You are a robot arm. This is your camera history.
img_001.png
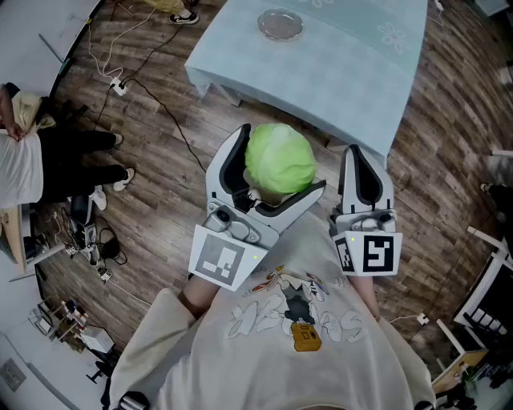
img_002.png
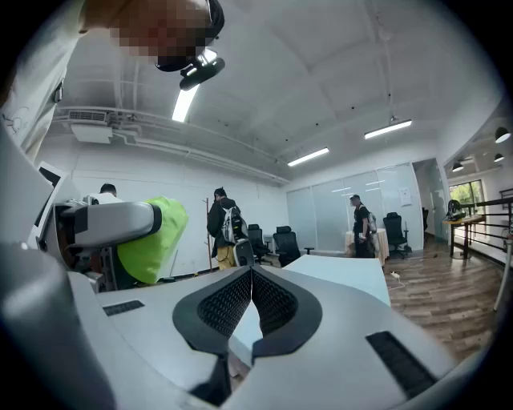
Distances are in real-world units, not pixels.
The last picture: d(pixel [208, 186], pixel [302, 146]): 3.10m
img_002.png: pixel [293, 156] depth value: 4.07m
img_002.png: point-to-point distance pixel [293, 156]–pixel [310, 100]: 2.15m
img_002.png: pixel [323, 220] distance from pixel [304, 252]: 1.24m
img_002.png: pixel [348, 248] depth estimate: 2.39m
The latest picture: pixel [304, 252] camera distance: 3.77m
